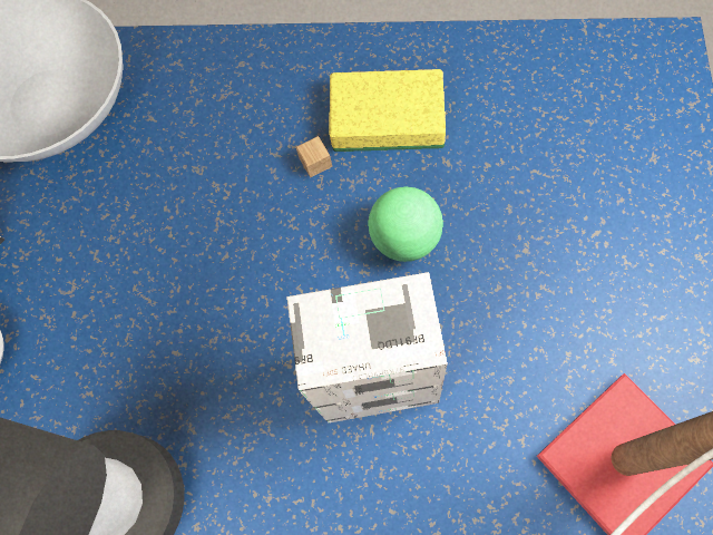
the box at column 368, row 347 to the spot at pixel column 178, row 135 straight line: 0.366 m
the spot at pixel column 553, row 265 or the box at column 368, row 347 nearer camera: The box at column 368, row 347
distance to the spot at pixel column 106, row 6 minus distance to the spot at pixel column 400, row 503: 1.390 m
the spot at pixel column 178, row 135 z-depth: 0.706 m
the spot at pixel column 605, row 412 depth: 0.566 m
the spot at pixel column 704, row 12 distance to camera: 1.810 m
the spot at pixel column 220, row 292 observed depth: 0.645 m
